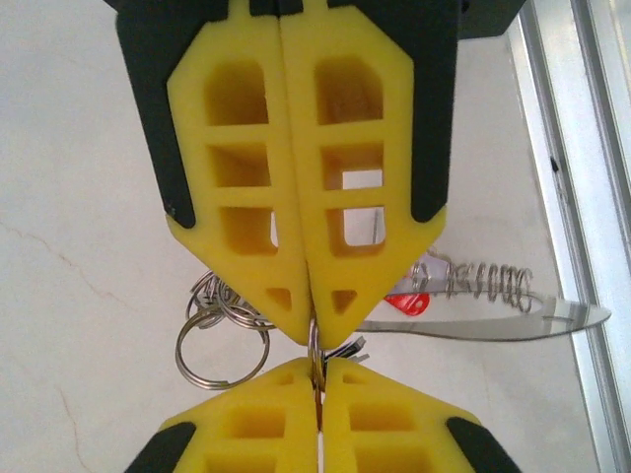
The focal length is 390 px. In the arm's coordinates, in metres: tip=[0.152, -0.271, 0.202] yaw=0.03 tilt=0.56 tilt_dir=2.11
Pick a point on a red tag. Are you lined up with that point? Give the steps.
Red tag: at (406, 304)
Going straight down, the gripper lands at: (400, 292)
Error right in the picture ≈ 0.005 m
Error up in the picture ≈ -0.007 m
Picture right, in the arm's axes = (cos(yaw), sin(yaw)) = (cos(0.03), sin(0.03)) = (1.000, 0.030)
Picture up, in the arm's axes = (-sin(yaw), cos(yaw)) = (-0.030, 1.000)
Move = error right × picture right + error up × picture up = 0.005 × (1.000, 0.030) + (-0.007) × (-0.030, 1.000) = (0.005, -0.007) m
Goal = tip + move = (0.152, -0.271) + (0.005, -0.007) = (0.157, -0.278) m
Length of the move = √(0.005² + (-0.007)²) = 0.009 m
Lined up (within 0.02 m)? 0.009 < 0.02, so yes
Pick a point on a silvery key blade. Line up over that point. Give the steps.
Silvery key blade: at (493, 323)
Going straight down, the gripper lands at: (400, 292)
Error right in the picture ≈ 0.060 m
Error up in the picture ≈ -0.019 m
Picture right, in the arm's axes = (cos(yaw), sin(yaw)) = (cos(0.03), sin(0.03)) = (1.000, 0.030)
Picture up, in the arm's axes = (-sin(yaw), cos(yaw)) = (-0.030, 1.000)
Move = error right × picture right + error up × picture up = 0.060 × (1.000, 0.030) + (-0.019) × (-0.030, 1.000) = (0.061, -0.017) m
Goal = tip + move = (0.152, -0.271) + (0.061, -0.017) = (0.213, -0.288) m
Length of the move = √(0.061² + (-0.017)²) = 0.063 m
Already lined up (within 0.02 m)? 0.063 ≥ 0.02, so no
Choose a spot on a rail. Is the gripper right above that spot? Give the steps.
Rail: at (582, 148)
Going straight down, the gripper lands at: (400, 292)
Error right in the picture ≈ 0.115 m
Error up in the picture ≈ 0.092 m
Picture right, in the arm's axes = (cos(yaw), sin(yaw)) = (cos(0.03), sin(0.03)) = (1.000, 0.030)
Picture up, in the arm's axes = (-sin(yaw), cos(yaw)) = (-0.030, 1.000)
Move = error right × picture right + error up × picture up = 0.115 × (1.000, 0.030) + 0.092 × (-0.030, 1.000) = (0.112, 0.095) m
Goal = tip + move = (0.152, -0.271) + (0.112, 0.095) = (0.264, -0.176) m
Length of the move = √(0.112² + 0.095²) = 0.147 m
Lined up (within 0.02 m)? 0.147 ≥ 0.02, so no
